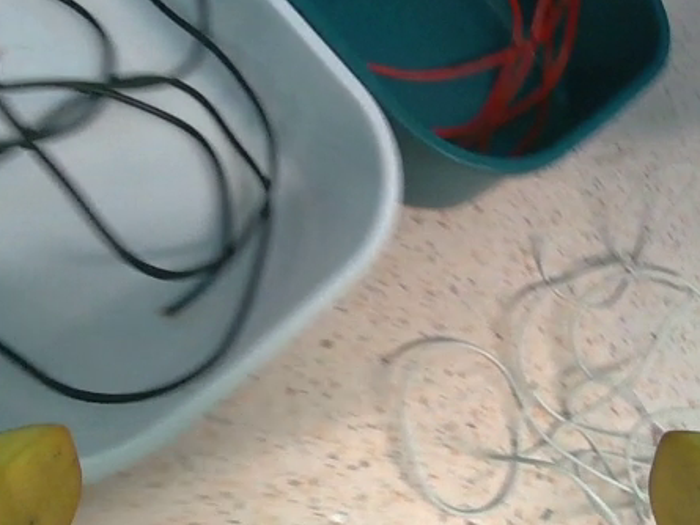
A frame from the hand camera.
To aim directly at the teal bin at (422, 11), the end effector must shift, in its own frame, up.
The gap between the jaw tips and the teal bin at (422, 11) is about 27 centimetres.
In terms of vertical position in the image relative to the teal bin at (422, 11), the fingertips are further down.
